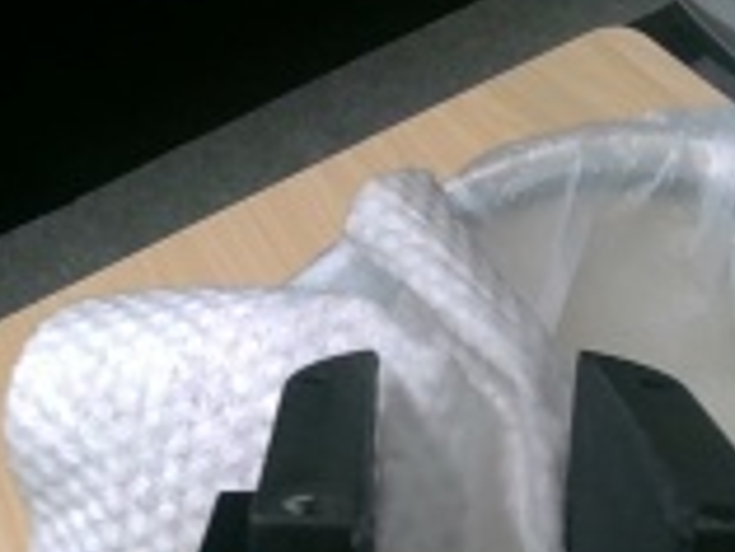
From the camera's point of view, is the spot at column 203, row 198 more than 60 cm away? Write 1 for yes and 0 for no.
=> 1
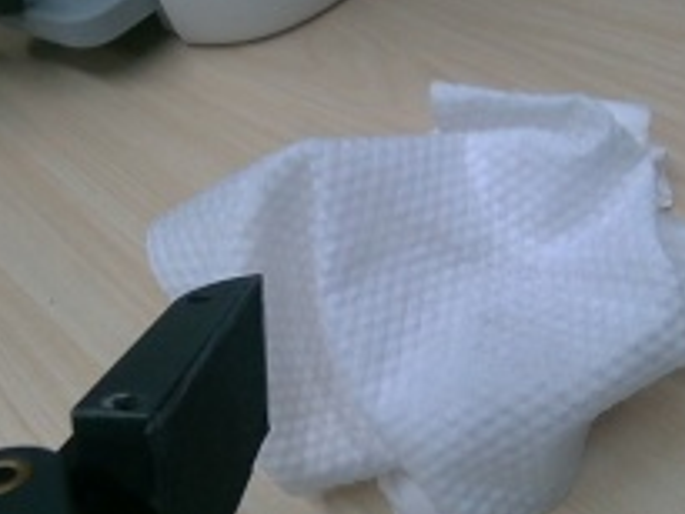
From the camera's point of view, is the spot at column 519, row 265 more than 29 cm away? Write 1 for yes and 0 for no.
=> 0
